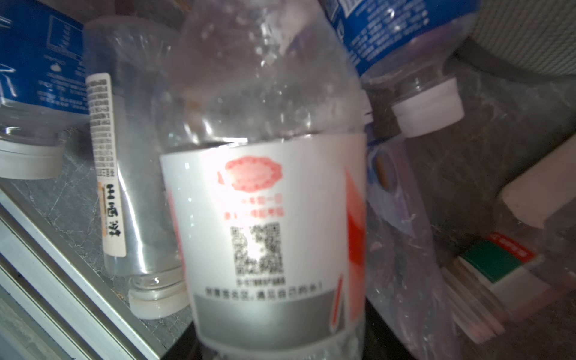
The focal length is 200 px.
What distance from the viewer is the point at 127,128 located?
9.8 cm

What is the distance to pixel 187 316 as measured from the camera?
0.169 meters

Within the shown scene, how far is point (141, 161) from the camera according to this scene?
10.1 cm

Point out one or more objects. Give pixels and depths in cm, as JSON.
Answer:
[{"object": "red-and-white bottle", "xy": [268, 218], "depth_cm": 4.6}]

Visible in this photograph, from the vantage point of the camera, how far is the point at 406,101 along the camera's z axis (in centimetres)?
10.8

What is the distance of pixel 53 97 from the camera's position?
108 millimetres

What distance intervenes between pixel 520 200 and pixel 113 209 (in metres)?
0.264

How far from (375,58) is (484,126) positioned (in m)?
0.115

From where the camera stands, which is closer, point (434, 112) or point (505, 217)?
point (434, 112)

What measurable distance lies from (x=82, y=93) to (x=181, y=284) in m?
0.120

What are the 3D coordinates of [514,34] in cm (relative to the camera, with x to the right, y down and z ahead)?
(12.6, -7.2, 11.1)

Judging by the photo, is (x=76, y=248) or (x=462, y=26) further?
(x=76, y=248)

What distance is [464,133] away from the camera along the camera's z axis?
149 mm

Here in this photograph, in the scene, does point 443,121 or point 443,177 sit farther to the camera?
point 443,177

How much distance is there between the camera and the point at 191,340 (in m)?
0.062

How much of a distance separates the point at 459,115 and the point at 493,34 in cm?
5.8

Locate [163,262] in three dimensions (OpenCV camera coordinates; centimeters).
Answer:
(-6.5, 4.4, 10.8)

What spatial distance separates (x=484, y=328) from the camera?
12.4cm
